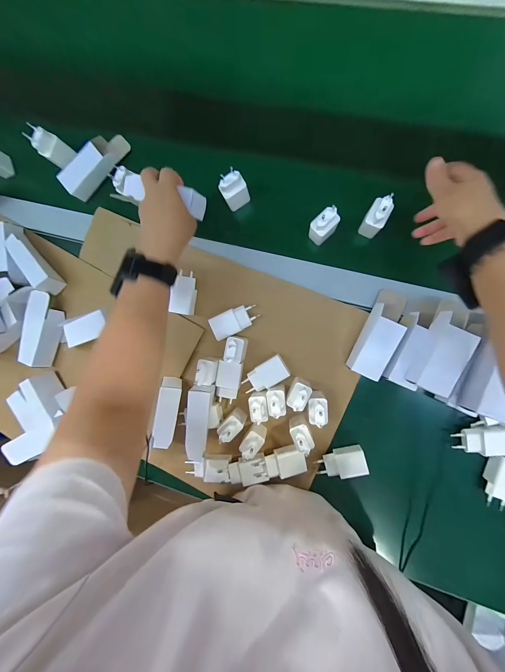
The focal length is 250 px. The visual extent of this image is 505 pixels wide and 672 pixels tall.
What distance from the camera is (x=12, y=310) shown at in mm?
453

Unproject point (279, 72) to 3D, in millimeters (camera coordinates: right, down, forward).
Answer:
(67, -651, 625)

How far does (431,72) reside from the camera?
56.9 cm

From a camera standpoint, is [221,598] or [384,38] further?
[384,38]

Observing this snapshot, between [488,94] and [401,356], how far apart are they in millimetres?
599

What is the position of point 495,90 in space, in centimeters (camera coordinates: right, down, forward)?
(48.2, -48.7, 50.2)

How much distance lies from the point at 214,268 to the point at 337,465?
0.373 m

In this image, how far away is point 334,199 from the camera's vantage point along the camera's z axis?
428 mm

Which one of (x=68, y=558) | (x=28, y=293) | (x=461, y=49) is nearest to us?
(x=68, y=558)

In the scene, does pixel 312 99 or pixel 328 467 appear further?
pixel 312 99

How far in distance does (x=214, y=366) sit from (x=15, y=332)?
383 millimetres

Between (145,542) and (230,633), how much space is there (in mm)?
81

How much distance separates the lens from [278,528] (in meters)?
0.227

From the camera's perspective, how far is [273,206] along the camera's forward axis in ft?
1.432

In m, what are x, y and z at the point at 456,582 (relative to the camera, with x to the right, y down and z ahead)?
(0.294, 0.358, 0.367)

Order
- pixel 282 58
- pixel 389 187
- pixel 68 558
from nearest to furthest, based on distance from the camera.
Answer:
pixel 68 558, pixel 389 187, pixel 282 58

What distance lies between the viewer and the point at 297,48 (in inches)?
23.79

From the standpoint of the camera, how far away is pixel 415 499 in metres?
0.433

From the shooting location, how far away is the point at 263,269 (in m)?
0.454

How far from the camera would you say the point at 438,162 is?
29.5cm

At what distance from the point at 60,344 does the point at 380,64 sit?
3.116 ft

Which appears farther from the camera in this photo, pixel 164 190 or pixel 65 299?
pixel 65 299

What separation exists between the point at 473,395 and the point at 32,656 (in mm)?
448
